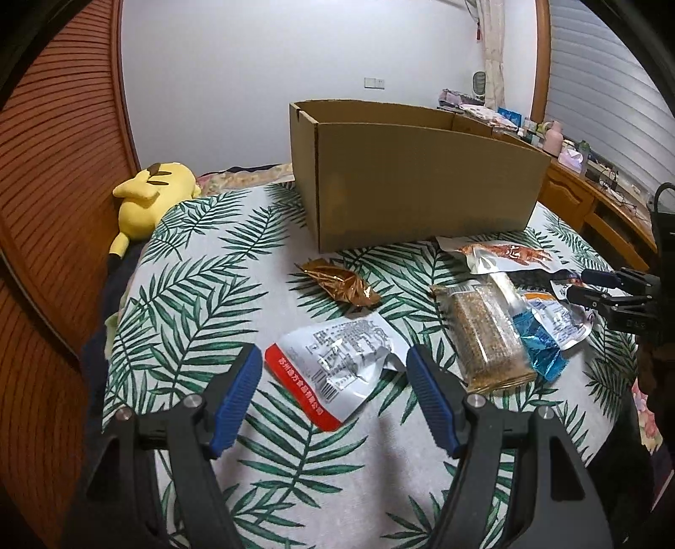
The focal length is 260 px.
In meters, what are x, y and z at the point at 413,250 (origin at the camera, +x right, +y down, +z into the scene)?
(0.080, -0.031, 0.257)

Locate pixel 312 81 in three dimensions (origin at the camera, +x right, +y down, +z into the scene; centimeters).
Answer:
(-16.8, -144.7, 147.5)

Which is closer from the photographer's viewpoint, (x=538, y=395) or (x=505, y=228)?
(x=538, y=395)

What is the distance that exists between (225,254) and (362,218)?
0.143 meters

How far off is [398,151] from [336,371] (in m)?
0.173

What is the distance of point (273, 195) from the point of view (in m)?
0.350

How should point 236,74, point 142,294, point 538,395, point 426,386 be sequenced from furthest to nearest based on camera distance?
point 236,74 > point 142,294 > point 538,395 > point 426,386

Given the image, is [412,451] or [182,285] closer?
[412,451]

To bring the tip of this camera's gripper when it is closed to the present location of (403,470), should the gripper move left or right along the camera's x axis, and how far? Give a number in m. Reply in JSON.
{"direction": "right", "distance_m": 0.039}

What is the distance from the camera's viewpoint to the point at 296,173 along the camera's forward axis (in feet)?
1.121

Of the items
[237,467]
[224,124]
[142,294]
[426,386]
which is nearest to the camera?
[426,386]

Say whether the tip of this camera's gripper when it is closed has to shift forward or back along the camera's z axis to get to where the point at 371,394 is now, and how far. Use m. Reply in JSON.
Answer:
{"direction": "forward", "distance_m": 0.020}

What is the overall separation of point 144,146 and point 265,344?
212.6 cm

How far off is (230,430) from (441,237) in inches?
10.85

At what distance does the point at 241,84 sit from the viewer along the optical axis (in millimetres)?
1345

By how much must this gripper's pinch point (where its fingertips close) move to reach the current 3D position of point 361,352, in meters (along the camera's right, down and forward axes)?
(0.016, 0.008, 0.019)

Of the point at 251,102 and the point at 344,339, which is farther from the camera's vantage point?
the point at 251,102

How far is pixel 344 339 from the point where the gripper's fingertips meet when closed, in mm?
26

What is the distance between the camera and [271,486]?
10.6 cm

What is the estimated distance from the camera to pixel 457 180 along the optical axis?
22.3 centimetres

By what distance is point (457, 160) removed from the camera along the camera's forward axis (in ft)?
0.676

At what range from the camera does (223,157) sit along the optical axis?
5.553 feet

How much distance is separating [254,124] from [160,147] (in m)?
0.759

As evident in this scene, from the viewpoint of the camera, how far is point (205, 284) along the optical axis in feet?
0.714

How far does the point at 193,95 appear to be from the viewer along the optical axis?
4.186 feet

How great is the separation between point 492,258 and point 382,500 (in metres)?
0.235

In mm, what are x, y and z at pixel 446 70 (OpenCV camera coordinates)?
(967, -1824, 1546)
